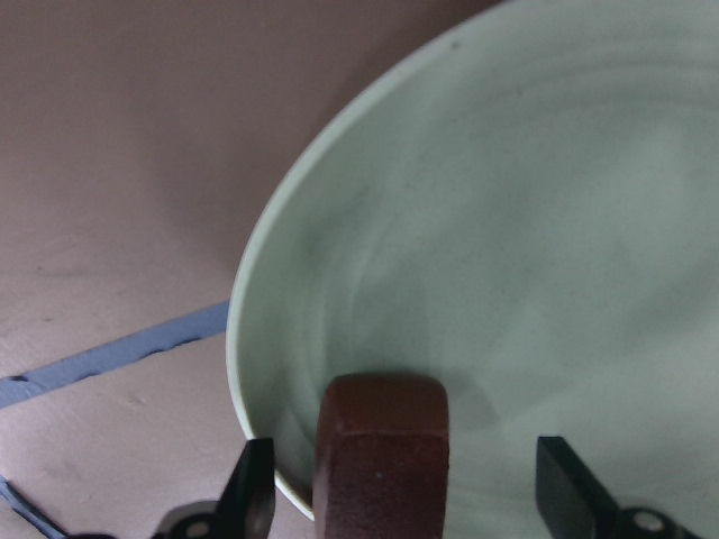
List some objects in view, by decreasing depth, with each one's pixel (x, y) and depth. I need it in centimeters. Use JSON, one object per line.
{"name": "pale green bowl", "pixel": [520, 215], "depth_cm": 13.5}
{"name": "dark red block", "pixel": [382, 453], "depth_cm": 13.1}

